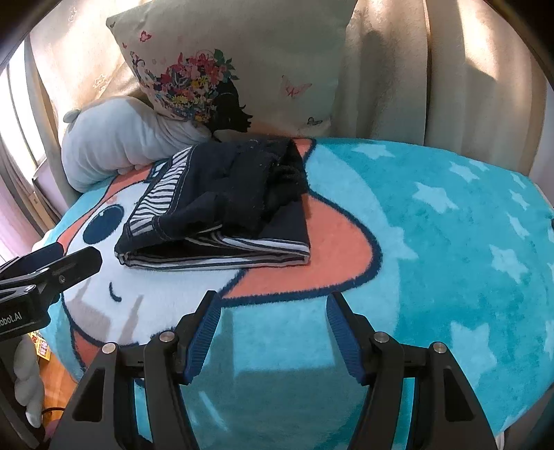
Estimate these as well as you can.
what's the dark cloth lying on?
a bed with a turquoise star-patterned cover
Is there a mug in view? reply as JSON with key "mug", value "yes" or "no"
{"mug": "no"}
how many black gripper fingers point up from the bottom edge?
two
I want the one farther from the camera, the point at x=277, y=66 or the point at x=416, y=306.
The point at x=277, y=66.
